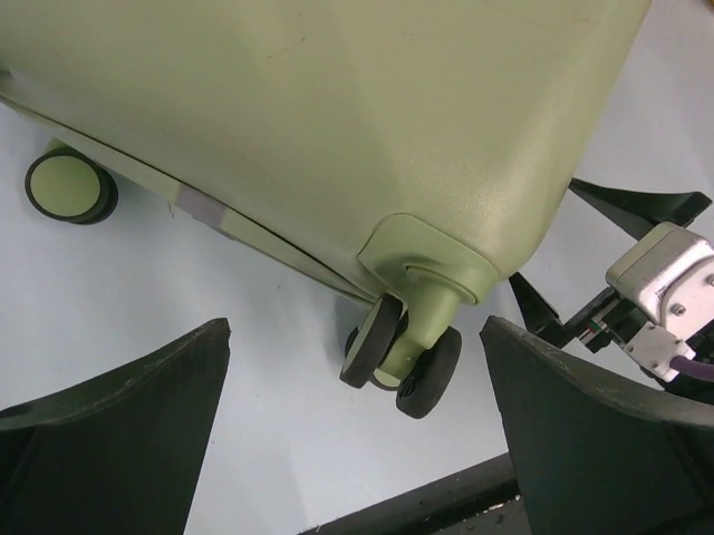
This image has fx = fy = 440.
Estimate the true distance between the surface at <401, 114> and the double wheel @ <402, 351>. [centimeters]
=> Around 12.1 cm.
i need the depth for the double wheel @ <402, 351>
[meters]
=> Around 0.232 m.
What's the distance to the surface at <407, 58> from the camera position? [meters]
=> Around 0.206 m.
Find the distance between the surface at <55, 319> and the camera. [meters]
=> Around 0.365 m.
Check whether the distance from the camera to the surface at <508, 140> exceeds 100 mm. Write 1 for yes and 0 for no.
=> 1
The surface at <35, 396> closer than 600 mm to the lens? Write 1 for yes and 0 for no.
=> 1
